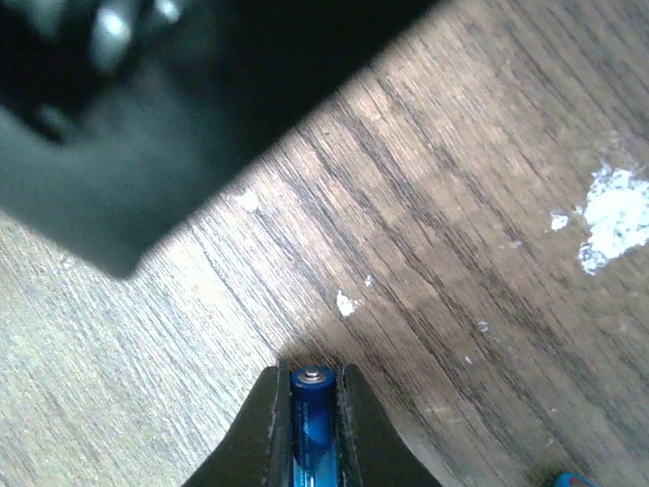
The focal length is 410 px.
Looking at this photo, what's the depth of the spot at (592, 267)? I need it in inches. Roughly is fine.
Roughly 3in.
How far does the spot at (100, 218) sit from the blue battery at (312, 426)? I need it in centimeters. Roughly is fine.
Roughly 7cm.
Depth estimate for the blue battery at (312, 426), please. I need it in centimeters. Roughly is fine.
Roughly 9cm.
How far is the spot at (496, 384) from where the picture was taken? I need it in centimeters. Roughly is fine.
Roughly 9cm.
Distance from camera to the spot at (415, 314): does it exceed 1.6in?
Yep.
